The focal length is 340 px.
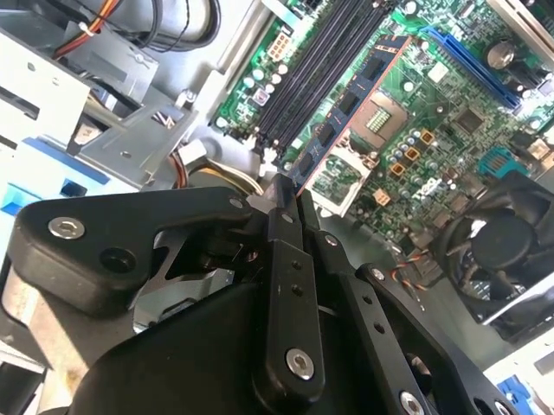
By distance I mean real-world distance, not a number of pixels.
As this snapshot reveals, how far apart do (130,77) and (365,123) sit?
7.52 inches

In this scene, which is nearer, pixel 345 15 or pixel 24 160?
pixel 24 160

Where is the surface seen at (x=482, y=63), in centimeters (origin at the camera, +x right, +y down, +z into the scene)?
(16.7, -11.6, 27.4)

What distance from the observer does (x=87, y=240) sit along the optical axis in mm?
68

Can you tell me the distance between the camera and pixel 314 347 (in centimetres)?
6.8

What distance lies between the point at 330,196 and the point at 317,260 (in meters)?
0.218

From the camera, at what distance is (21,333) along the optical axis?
0.072m

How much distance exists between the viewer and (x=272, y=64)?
272mm

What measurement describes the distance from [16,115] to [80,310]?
131mm

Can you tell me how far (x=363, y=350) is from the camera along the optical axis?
7.4cm

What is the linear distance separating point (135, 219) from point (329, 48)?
23.6 cm

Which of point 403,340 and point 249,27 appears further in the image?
point 249,27

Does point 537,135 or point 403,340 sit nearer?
point 403,340

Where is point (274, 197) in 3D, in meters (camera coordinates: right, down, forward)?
(-0.001, -0.004, 0.140)

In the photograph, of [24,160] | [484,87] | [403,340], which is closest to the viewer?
[403,340]

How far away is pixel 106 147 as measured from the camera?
0.179 meters

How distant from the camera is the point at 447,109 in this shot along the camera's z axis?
293mm

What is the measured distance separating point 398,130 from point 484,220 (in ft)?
0.330

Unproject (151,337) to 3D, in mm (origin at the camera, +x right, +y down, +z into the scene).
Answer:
(-23, 24, 62)

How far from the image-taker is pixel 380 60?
0.140 metres

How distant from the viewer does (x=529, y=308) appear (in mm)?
219

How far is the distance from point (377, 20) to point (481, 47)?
3.52 inches

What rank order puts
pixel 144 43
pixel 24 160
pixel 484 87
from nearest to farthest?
pixel 24 160
pixel 144 43
pixel 484 87
